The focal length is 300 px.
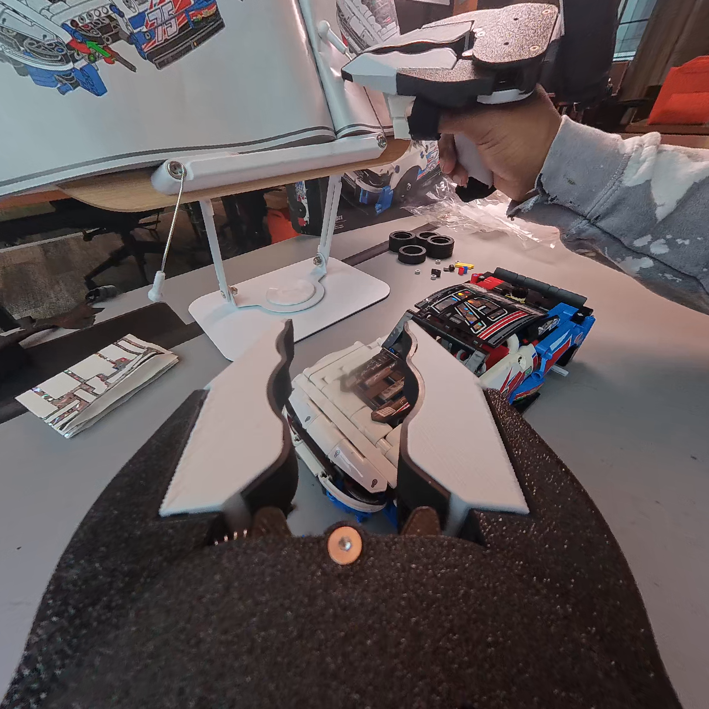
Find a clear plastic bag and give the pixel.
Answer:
(479, 215)

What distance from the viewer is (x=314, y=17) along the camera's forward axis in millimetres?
241

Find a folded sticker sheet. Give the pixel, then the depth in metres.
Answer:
[99,383], 0.269 metres

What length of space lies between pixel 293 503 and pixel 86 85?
0.29m

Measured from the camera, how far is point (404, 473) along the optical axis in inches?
2.89

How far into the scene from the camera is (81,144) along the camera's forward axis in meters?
0.18

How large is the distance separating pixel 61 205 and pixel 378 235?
1.52 m

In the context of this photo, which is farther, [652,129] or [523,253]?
[652,129]

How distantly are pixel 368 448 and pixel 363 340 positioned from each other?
0.537 ft

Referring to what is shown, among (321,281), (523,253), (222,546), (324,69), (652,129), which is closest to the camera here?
(222,546)

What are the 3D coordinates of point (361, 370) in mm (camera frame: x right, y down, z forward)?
(5, 12, 217)

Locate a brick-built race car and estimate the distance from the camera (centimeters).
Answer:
[499,337], 20.3 centimeters

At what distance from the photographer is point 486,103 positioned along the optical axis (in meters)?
0.22

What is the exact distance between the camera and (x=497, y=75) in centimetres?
19.8

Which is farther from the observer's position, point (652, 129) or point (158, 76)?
point (652, 129)

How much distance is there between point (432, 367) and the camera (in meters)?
0.10

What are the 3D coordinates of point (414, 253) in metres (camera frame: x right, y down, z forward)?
(0.096, -0.162, 0.475)

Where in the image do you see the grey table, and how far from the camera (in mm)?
[635,473], 200 mm

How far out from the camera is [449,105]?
217 mm

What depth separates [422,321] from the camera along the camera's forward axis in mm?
228

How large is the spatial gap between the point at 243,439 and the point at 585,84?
29.6 cm
